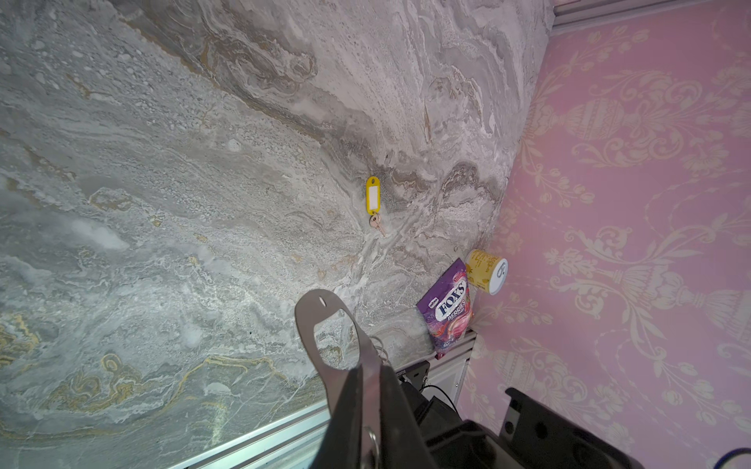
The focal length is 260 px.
Would it be accurate to say the yellow tag at (374, 184) is farther from the camera than the purple candy pouch?
a) no
b) yes
Answer: a
If a portrait-mode effect kept the foreground crisp and blurred the background, which of the yellow tag at (374, 184) or the purple candy pouch would end up sharper?
a) the yellow tag
b) the purple candy pouch
Answer: a
